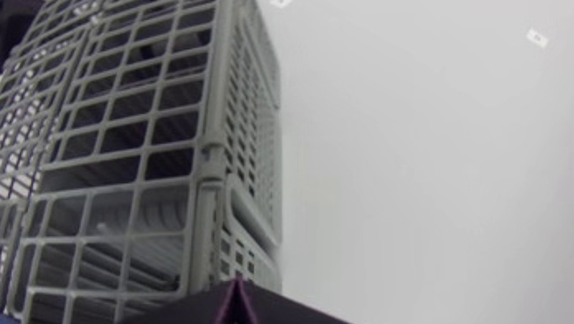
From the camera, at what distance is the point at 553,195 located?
7.66 inches

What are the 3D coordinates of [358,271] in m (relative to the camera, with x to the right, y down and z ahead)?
(0.041, 0.060, 0.201)

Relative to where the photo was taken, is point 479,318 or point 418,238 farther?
point 418,238

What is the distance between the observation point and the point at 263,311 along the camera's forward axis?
0.234 feet

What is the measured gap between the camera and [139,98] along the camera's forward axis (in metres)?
0.139

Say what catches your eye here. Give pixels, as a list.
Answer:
- basket wall (124, 159)

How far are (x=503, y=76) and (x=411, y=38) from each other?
0.259 ft

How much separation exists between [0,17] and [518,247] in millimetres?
357

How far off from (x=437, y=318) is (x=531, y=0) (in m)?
0.298

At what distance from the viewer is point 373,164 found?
9.10 inches

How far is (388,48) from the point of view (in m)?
0.276

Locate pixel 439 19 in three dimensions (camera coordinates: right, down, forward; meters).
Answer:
(0.131, -0.121, 0.283)

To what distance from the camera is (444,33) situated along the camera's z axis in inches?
10.77

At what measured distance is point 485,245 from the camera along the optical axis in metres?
0.192

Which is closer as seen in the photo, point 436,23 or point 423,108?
point 423,108

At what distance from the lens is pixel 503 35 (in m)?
0.262

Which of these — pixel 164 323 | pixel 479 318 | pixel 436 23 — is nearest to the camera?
pixel 164 323

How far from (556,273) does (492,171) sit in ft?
0.250
